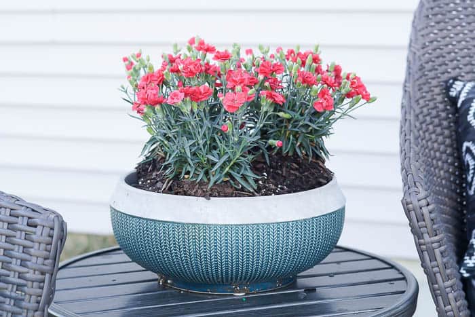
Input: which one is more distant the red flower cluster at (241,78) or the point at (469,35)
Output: The point at (469,35).
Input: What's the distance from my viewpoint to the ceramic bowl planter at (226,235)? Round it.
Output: ~1.4m.
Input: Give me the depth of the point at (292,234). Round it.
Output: ~1.4m.
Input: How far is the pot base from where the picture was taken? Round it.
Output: ~1.4m.
